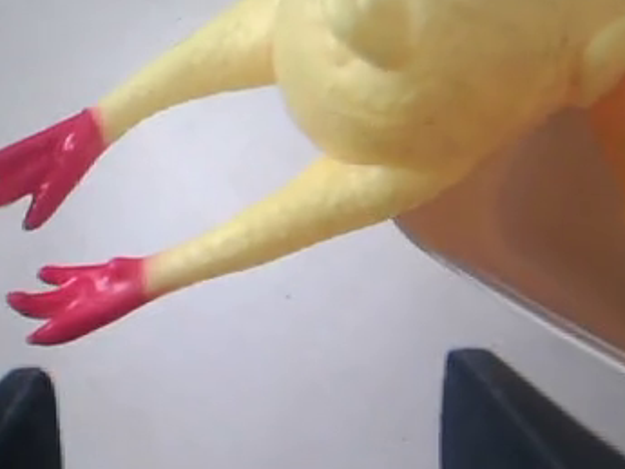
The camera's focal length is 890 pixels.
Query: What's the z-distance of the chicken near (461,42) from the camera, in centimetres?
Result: 23.1 centimetres
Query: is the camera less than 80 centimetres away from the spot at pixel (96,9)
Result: Yes
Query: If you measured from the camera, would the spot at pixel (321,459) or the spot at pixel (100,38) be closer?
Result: The spot at pixel (321,459)
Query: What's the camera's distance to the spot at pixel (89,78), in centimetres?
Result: 52.4 centimetres
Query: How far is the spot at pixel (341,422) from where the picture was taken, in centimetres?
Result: 43.3 centimetres
